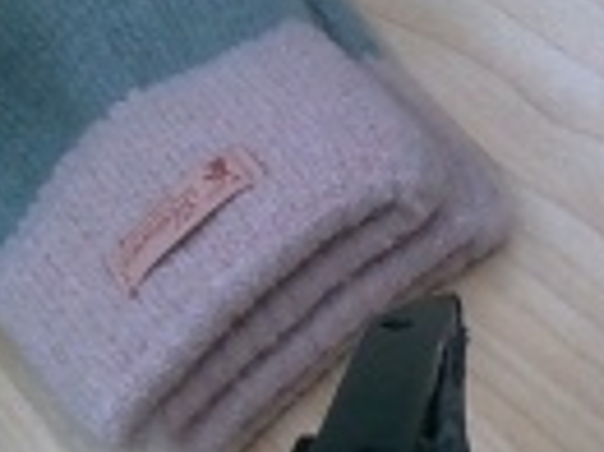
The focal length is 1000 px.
<question>Tell me the distance from the camera to the surface at x=315, y=186. Report lengths in inches. Just the number.</question>
<answer>6.9</answer>
<question>Tell me the distance from the camera to the surface at x=325, y=288. Report lengths in inches. Just the number.</question>
<answer>7.2</answer>
<question>Tell me the distance from the camera to the surface at x=57, y=99. Report lengths in inches. Just the number.</question>
<answer>9.7</answer>
